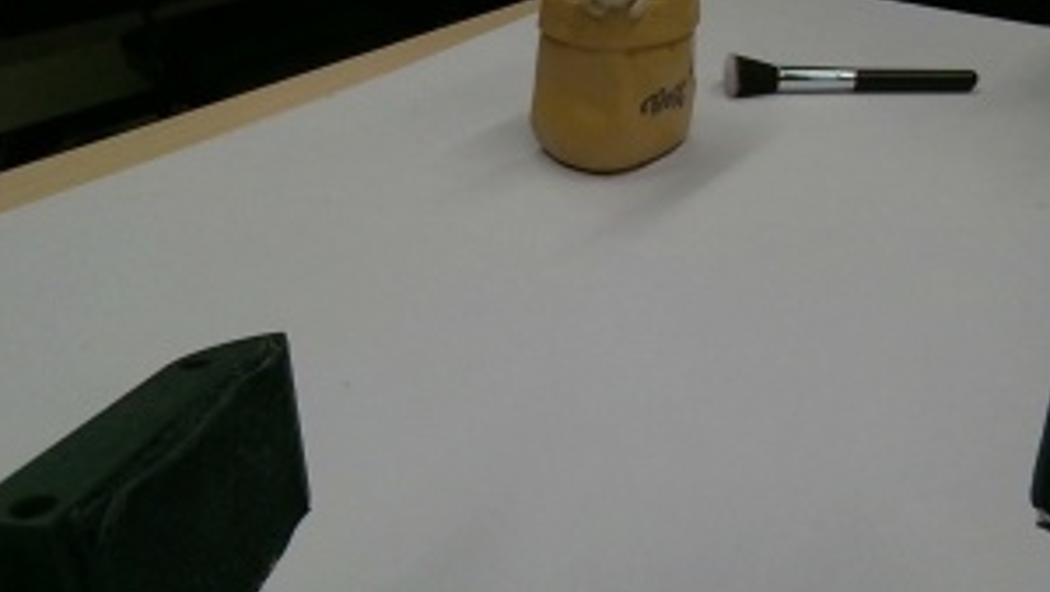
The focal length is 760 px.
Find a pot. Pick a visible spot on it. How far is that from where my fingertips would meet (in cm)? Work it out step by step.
Where the fingertips would meet: pixel (683, 374), depth ≈ 11.2 cm
Pot: pixel (617, 68), depth ≈ 34.3 cm
Ahead = object depth − fingertip depth = 34.3 − 11.2 = 23.1 cm
Right of the fingertips ≈ -0.9 cm
Down from the fingertips ≈ -13.5 cm
Total distance = √(ahead² + right² + down²) = √(23.1² + (-0.9)² + (-13.5)²) = 26.8 cm
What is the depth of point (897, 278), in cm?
30.9
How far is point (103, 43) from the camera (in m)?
1.310
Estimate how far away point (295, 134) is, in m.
0.414
